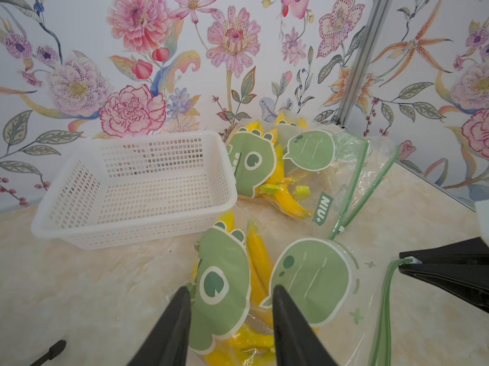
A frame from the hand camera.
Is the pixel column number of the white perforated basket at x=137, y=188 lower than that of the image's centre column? yes
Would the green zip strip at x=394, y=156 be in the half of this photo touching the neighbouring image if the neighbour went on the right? yes
